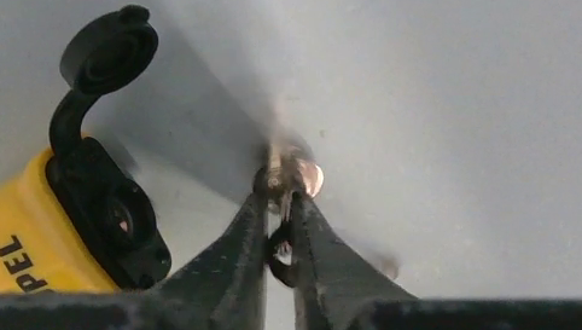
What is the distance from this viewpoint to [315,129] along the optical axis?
0.471 ft

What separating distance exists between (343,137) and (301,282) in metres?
0.066

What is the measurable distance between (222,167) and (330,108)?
35mm

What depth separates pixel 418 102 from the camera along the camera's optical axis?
0.463 feet

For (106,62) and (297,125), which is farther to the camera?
(297,125)

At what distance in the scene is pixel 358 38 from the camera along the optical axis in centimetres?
13.3

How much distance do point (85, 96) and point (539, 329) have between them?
0.359 feet

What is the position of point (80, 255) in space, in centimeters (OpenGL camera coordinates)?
(-5.0, -2.1, -12.3)

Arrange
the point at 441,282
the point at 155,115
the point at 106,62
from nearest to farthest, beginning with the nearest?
the point at 106,62 < the point at 155,115 < the point at 441,282

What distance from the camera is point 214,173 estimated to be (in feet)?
0.486

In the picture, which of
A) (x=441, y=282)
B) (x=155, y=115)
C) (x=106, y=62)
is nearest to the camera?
(x=106, y=62)

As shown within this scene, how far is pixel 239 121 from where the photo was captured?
0.463 ft

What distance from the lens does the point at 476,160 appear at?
150 millimetres

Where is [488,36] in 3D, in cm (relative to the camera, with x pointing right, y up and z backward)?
(5.1, 3.3, -13.4)

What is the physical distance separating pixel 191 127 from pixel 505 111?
86 mm

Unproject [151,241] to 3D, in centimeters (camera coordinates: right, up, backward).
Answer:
(-3.8, -2.0, -14.0)

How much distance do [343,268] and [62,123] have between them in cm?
7.4

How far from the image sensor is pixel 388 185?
0.152m

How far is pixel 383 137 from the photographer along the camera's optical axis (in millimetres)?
145

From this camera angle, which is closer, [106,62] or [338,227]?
[106,62]

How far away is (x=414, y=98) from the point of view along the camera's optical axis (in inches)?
5.53

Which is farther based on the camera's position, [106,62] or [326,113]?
[326,113]

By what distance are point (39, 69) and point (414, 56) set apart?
98 mm
